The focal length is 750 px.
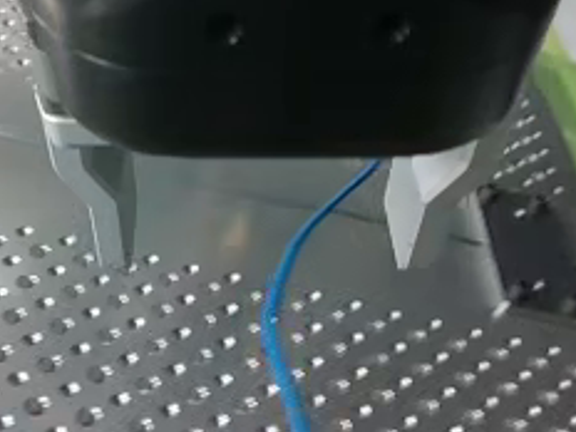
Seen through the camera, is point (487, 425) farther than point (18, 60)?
No

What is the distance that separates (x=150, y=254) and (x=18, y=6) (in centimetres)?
23.4

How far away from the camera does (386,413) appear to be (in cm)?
32.4

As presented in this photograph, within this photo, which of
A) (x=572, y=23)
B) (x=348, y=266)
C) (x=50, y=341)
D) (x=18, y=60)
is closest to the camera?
(x=50, y=341)

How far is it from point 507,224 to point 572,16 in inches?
15.29

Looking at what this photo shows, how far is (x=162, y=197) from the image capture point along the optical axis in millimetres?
386

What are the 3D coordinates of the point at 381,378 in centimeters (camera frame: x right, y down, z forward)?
(4.0, 7.1, 33.8)

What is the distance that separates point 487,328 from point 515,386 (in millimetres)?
33

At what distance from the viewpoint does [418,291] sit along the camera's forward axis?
38.9cm

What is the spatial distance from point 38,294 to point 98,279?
0.090ft

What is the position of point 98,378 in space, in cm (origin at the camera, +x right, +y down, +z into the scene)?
(-7.5, 6.5, 29.5)

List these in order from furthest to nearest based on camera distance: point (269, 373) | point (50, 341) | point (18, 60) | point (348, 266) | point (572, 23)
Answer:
point (572, 23) → point (18, 60) → point (348, 266) → point (269, 373) → point (50, 341)

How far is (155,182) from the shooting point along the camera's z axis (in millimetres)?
394

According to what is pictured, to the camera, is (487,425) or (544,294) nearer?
(487,425)

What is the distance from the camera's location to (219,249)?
37.0 cm

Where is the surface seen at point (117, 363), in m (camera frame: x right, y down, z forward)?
(-0.069, 0.060, 0.303)

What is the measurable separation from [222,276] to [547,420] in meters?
0.157

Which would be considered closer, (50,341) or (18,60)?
(50,341)

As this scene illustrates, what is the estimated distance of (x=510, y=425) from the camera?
1.120ft

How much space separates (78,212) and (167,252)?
0.160 feet

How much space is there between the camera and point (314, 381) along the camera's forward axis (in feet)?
1.070

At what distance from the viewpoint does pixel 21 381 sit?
0.930 feet

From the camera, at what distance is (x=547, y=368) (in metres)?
0.374
